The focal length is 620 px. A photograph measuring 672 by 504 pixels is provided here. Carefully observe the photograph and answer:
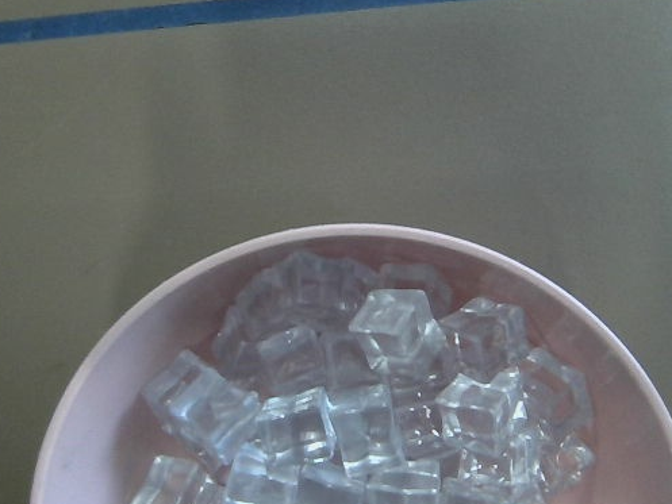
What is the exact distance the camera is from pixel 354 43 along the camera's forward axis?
10.77 inches

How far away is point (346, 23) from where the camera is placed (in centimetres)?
27.3

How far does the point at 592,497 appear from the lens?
23.4cm

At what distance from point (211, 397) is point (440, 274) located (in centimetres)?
9.2

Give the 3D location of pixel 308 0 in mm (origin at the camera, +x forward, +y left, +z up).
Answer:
(273, 12, 111)

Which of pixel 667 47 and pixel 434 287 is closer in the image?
pixel 434 287

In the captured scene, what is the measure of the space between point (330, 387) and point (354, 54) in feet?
0.473

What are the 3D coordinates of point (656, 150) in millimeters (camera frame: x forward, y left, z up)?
(270, -138, 44)

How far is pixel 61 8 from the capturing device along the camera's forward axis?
280mm

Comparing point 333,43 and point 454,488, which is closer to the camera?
point 454,488

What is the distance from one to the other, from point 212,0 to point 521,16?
13.5 cm

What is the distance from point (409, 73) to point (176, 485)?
0.643 feet

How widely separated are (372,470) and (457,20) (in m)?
0.188

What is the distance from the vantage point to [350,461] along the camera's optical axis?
223mm

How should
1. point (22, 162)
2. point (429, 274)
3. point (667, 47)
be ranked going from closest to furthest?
point (429, 274) → point (667, 47) → point (22, 162)

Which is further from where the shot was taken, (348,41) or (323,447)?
(348,41)

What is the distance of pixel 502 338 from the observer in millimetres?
223

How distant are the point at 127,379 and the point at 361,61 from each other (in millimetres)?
163

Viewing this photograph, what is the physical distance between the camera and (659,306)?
0.275 metres

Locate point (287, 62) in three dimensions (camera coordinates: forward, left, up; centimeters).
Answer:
(27.6, 2.2, 8.4)

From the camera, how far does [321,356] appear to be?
0.226 meters

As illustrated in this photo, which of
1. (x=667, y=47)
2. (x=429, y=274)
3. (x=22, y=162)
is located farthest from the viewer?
(x=22, y=162)

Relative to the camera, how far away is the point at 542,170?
0.273 m
